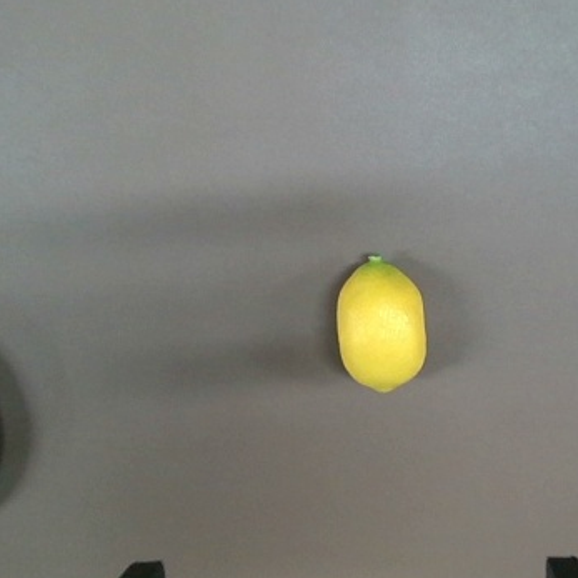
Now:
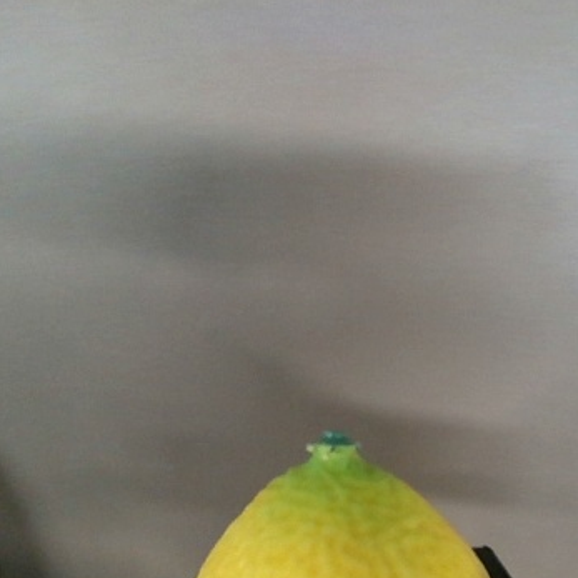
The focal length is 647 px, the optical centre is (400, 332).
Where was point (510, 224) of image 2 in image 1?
[191, 152]
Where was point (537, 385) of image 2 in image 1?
[228, 225]
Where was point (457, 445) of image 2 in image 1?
[202, 264]
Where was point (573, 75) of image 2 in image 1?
[197, 80]
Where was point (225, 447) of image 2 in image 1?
[95, 292]
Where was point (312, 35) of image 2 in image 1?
[79, 87]
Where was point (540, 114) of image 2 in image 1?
[188, 100]
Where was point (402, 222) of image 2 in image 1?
[144, 163]
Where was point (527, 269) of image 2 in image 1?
[205, 171]
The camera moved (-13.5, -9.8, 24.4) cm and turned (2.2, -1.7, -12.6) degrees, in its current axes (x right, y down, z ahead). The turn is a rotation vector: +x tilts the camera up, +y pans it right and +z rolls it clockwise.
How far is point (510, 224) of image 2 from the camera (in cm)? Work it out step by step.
Match in image 1: (191, 152)
Lens distortion: small
Corrected for the turn = (191, 152) rotated by (-2.2, 1.7, 12.6) degrees = (255, 141)
Shift in x = 255 − 510 = -255 px
Pixels from centre = 255 − 400 = -145 px
Depth = (focal length × move right − pixels from centre × move ahead) / shift = (647 × (-13.5) − (-145) × 24.4) / (-255) = (-8734.5 − (-3538)) / (-255) = -5196.5 / (-255) = 20.4 cm
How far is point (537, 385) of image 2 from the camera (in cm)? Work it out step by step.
Match in image 1: (228, 225)
Lens distortion: small
Corrected for the turn = (228, 225) rotated by (-2.2, 1.7, 12.6) degrees = (274, 219)
Shift in x = 274 − 537 = -263 px
Pixels from centre = 274 − 400 = -126 px
Depth = (focal length × move right − pixels from centre × move ahead) / shift = (647 × (-13.5) − (-126) × 24.4) / (-263) = (-8734.5 − (-3074.4)) / (-263) = -5660.1 / (-263) = 21.5 cm
